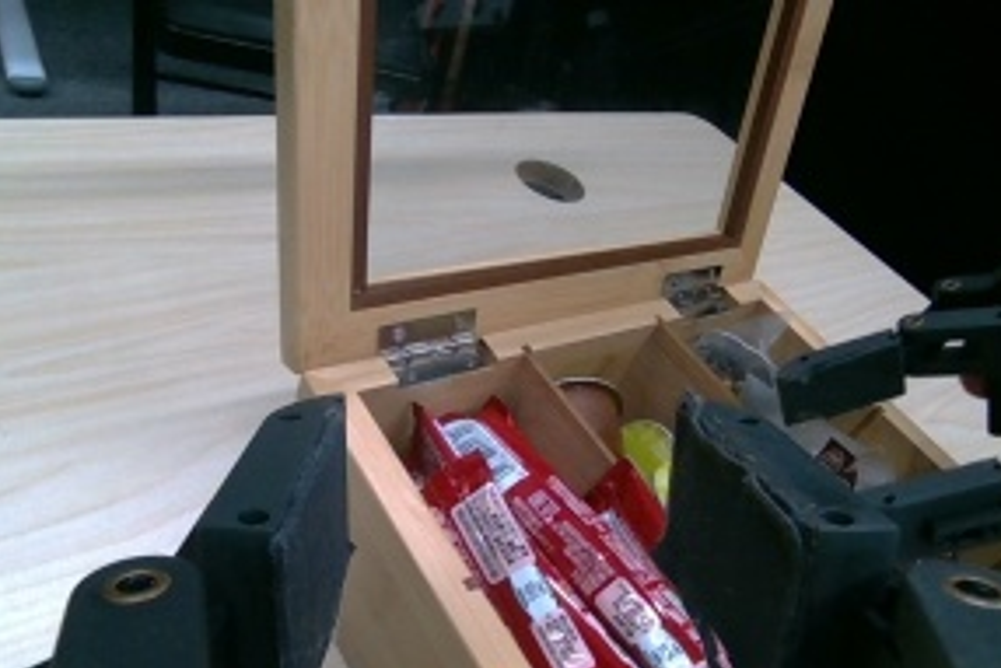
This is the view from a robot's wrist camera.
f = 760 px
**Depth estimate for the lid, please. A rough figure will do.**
10 inches.

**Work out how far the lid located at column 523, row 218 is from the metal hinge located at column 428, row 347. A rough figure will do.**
2 inches.

